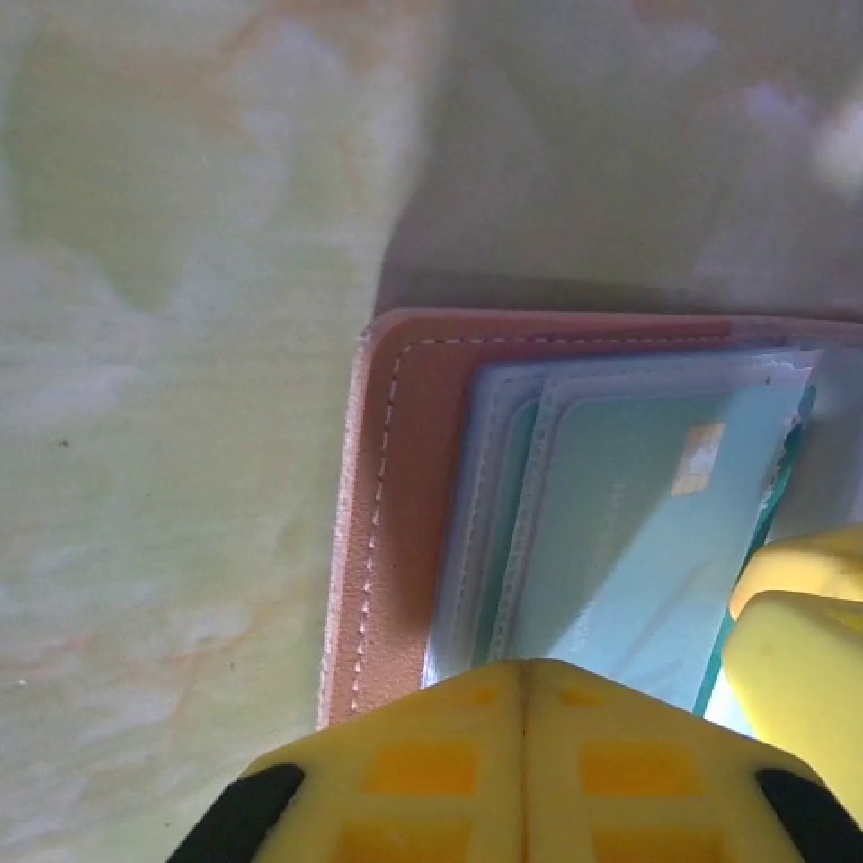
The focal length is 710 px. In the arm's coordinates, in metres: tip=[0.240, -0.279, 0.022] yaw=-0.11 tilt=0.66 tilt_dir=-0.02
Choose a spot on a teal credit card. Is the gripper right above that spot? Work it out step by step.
Teal credit card: pixel (648, 486)
Where the gripper would land: (523, 649)
Error right in the picture ~ 0.021 m
Error up in the picture ~ 0.018 m
Picture right, in the arm's axes = (cos(yaw), sin(yaw)) = (cos(-0.11), sin(-0.11)) = (0.994, -0.110)
Picture up, in the arm's axes = (-sin(yaw), cos(yaw)) = (0.110, 0.994)
Move = error right * picture right + error up * picture up = 0.021 * (0.994, -0.110) + 0.018 * (0.110, 0.994) = (0.023, 0.016) m
New position = tip + move = (0.240, -0.279) + (0.023, 0.016) = (0.263, -0.263) m
Distance to move = sqrt(0.023**2 + 0.016**2) = 0.028 m
Lined up (within 0.02 m)? 0.028 >= 0.02, so no
